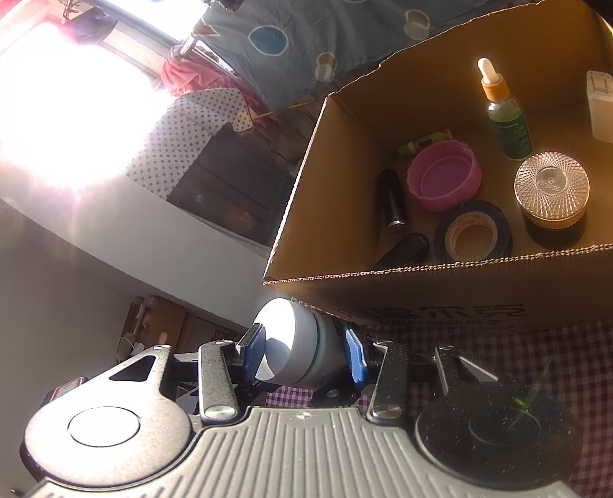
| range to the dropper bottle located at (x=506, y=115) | 5.8 inches |
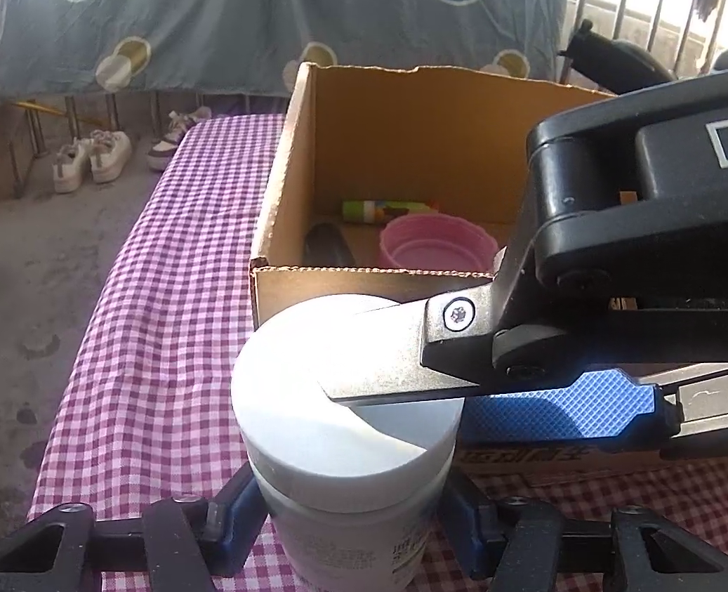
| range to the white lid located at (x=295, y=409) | 3.9 inches |
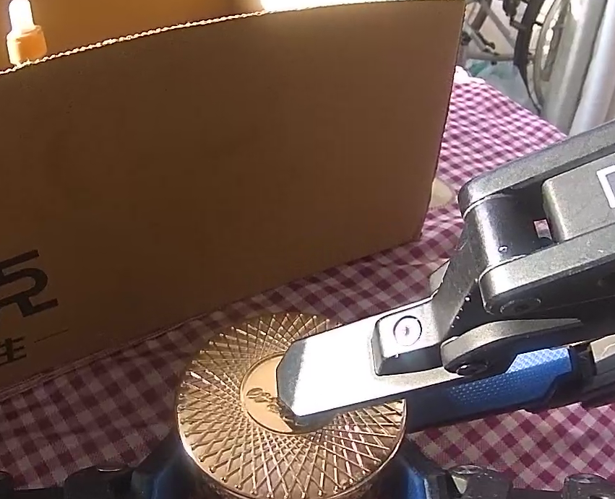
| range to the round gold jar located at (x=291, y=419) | 4.4 inches |
